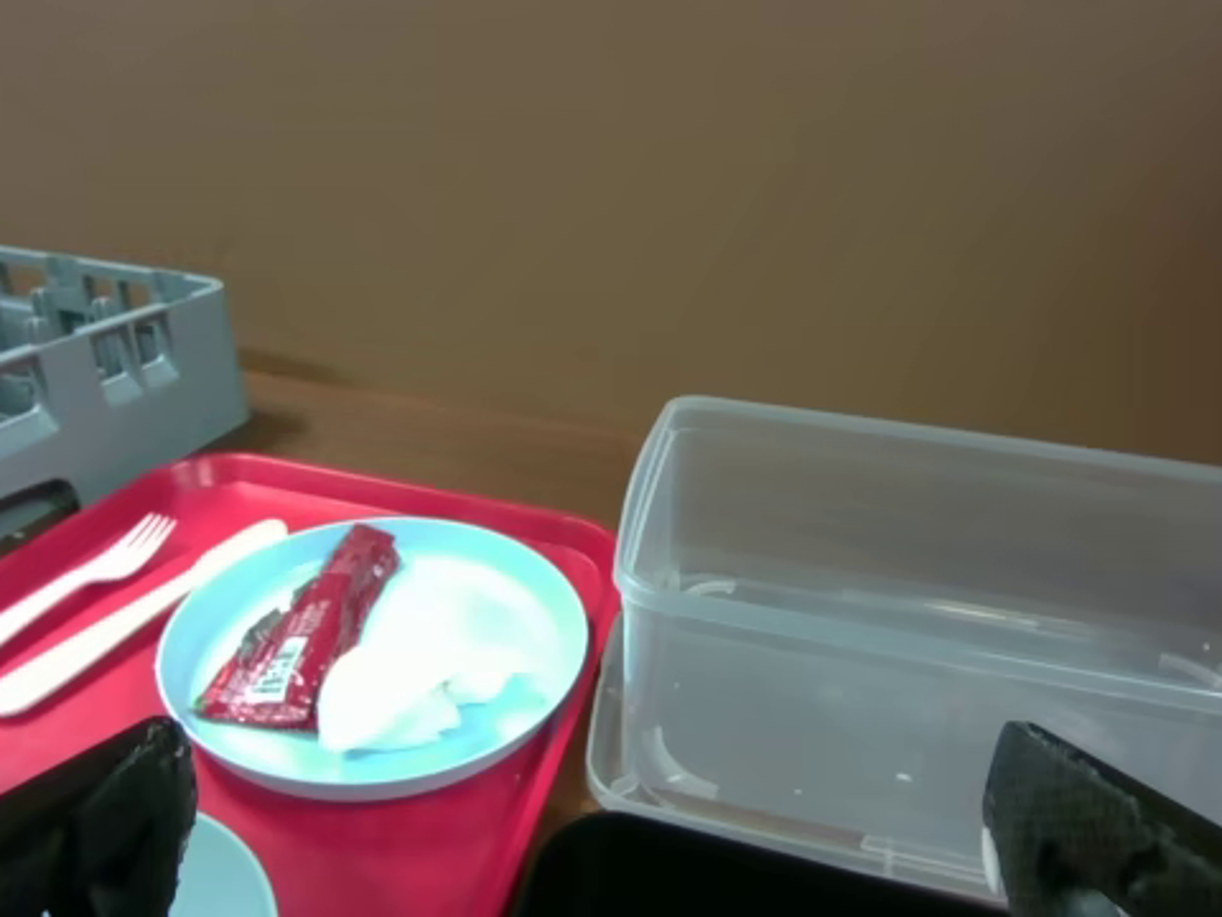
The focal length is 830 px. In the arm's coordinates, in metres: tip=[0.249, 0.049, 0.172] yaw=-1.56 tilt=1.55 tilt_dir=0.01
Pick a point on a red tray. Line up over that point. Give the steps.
Red tray: pixel (421, 854)
Going straight down, the gripper lands: below the image
Gap right in the image ≈ -0.046 m
Gap up in the image ≈ 0.128 m
Image right, in the arm's axes = (cos(yaw), sin(yaw)) = (cos(-1.56), sin(-1.56)) = (0.011, -1.000)
Image up, in the arm's axes = (-sin(yaw), cos(yaw)) = (1.000, 0.011)
Move = gap right × image right + gap up × image up = -0.046 × (0.011, -1.000) + 0.128 × (1.000, 0.011) = (0.127, 0.047) m
New position = tip + move = (0.249, 0.049) + (0.127, 0.047) = (0.376, 0.096) m
Distance to move = √(0.127² + 0.047²) = 0.135 m
Already lined up (within 0.02 m)? 0.135 ≥ 0.02, so no
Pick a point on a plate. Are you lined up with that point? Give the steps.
Plate: pixel (472, 569)
Going straight down, the gripper lands: below the image
Gap right in the image ≈ -0.050 m
Gap up in the image ≈ 0.293 m
Image right, in the arm's axes = (cos(yaw), sin(yaw)) = (cos(-1.56), sin(-1.56)) = (0.011, -1.000)
Image up, in the arm's axes = (-sin(yaw), cos(yaw)) = (1.000, 0.011)
Move = gap right × image right + gap up × image up = -0.050 × (0.011, -1.000) + 0.293 × (1.000, 0.011) = (0.292, 0.053) m
New position = tip + move = (0.249, 0.049) + (0.292, 0.053) = (0.541, 0.102) m
Distance to move = √(0.292² + 0.053²) = 0.297 m
Lined up (within 0.02 m)? 0.297 ≥ 0.02, so no
